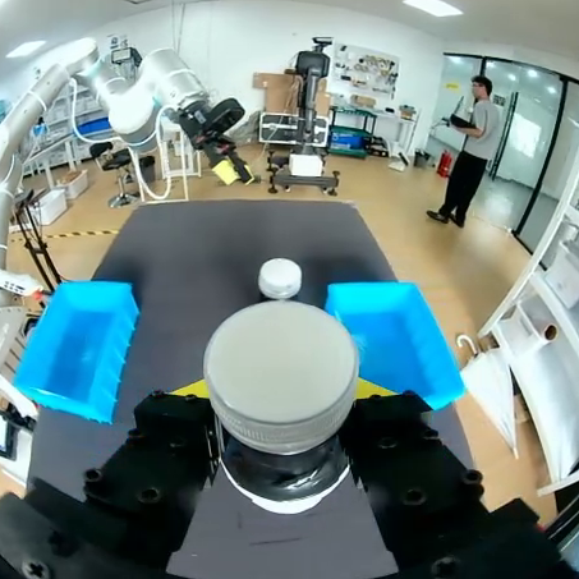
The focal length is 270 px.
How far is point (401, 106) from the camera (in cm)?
368.1
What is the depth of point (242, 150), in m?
3.495
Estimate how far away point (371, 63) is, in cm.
316.1
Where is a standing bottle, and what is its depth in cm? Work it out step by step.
Location: (280, 277)
Endpoints: (258, 279), (302, 279)
Size in pixels = 302 - 258 = 44 px
Actual size ~ 4.1 cm
Distance from the camera = focal length * actual size / size in pixels = 270 * 4.1 / 44 = 25.2 cm
